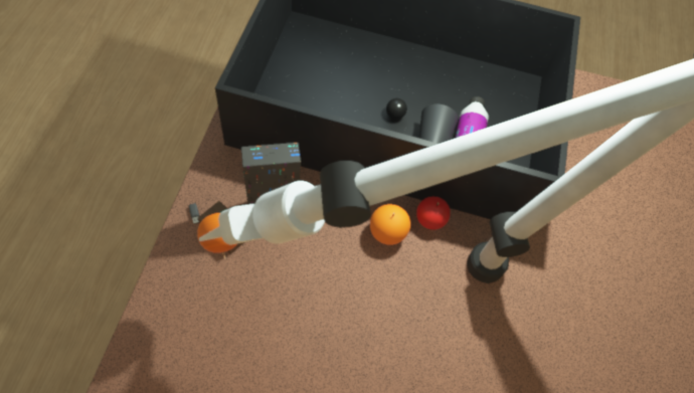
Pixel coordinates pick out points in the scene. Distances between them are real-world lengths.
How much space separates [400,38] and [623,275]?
26.46 inches

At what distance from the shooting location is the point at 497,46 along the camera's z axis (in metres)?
1.238

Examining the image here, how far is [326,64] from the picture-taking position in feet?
4.061

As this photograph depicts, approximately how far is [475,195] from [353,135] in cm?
24.8

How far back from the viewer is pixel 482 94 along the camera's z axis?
4.051ft

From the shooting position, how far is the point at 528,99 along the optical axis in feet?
4.071

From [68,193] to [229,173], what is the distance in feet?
3.019

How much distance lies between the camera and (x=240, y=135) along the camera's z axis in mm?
1072

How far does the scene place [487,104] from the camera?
1.224 meters

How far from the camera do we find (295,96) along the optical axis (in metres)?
1.187

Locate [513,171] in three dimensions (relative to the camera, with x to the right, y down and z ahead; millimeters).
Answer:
(273, -41, 946)

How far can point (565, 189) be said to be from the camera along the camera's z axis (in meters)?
0.788

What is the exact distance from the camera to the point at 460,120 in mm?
1151

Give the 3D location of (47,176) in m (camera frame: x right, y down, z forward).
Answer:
(-0.934, -0.063, 1.776)

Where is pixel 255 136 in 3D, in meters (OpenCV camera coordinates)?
(-0.169, -0.112, 1.061)

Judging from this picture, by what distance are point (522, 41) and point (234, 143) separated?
2.073 feet

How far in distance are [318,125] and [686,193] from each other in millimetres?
759

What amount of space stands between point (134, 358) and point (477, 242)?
24.60 inches
